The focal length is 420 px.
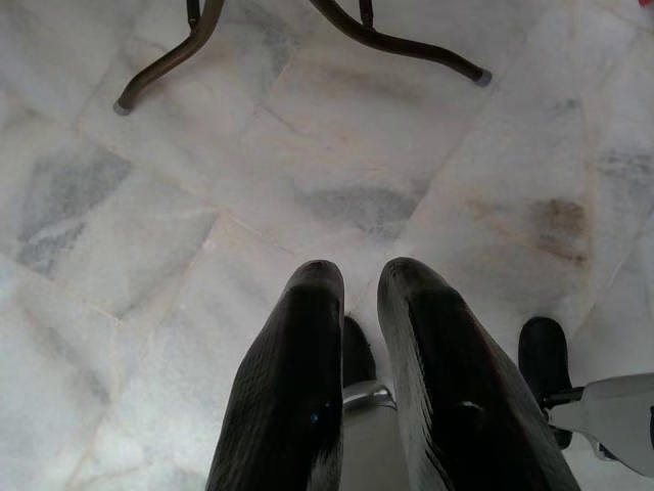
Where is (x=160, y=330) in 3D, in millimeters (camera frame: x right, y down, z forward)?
(-287, 146, 699)

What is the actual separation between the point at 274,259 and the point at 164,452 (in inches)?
14.41

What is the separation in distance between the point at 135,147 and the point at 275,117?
0.260m

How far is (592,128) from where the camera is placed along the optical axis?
697 millimetres

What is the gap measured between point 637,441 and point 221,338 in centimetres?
56.5

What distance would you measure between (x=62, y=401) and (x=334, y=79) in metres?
0.727

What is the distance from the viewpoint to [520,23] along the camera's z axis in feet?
2.373

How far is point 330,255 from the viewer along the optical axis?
0.696 m

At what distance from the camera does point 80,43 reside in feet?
2.640

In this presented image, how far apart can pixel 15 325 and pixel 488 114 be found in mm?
902

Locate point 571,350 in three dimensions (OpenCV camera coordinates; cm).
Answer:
(38.8, 16.9, 66.0)

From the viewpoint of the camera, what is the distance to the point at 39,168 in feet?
2.473

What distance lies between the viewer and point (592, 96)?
703 millimetres

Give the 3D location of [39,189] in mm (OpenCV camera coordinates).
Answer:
(-531, -101, 748)

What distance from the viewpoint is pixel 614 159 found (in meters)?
0.689

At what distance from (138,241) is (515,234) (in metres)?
0.644

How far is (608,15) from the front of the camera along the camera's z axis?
0.719m

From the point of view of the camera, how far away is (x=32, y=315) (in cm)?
72.0
